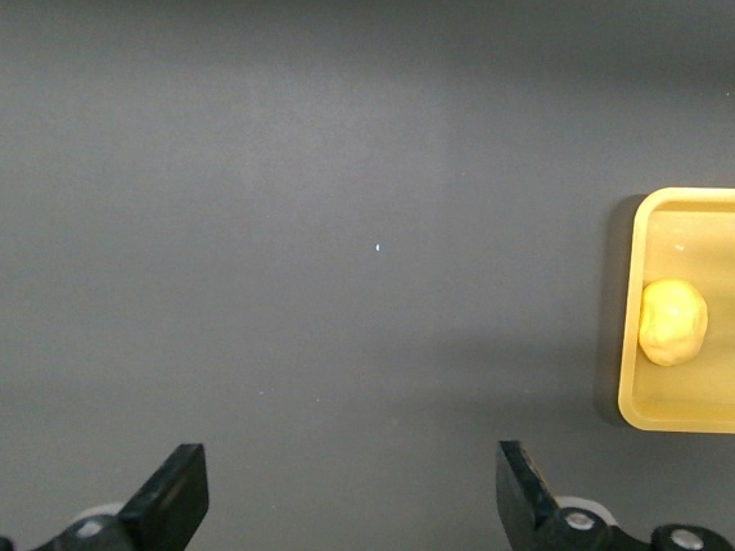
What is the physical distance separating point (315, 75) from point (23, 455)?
22.58 inches

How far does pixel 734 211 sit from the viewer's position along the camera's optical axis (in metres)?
0.517

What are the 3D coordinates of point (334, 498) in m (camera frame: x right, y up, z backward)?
(-0.039, -0.268, -0.590)

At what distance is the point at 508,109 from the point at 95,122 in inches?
18.01

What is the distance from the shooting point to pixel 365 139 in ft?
1.798

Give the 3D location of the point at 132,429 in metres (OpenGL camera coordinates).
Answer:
(-0.281, -0.186, -0.600)

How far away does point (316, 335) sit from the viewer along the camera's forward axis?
22.55 inches

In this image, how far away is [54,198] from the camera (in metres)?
0.580

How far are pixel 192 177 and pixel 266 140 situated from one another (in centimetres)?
9.5

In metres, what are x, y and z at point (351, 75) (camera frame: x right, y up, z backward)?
(-0.017, 0.217, -0.543)

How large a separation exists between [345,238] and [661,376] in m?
0.389

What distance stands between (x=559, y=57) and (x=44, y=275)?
2.066 ft

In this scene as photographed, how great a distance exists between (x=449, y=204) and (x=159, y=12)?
0.378 metres

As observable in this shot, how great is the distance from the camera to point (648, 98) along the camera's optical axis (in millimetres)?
522

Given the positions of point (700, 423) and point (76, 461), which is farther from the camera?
point (76, 461)

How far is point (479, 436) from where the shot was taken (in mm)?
570

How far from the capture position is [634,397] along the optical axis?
54.6 cm

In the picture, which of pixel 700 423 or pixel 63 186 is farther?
pixel 63 186

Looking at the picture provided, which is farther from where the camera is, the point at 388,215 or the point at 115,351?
the point at 115,351

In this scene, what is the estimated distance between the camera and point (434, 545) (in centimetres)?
58.6

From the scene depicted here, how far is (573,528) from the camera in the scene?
0.100 metres
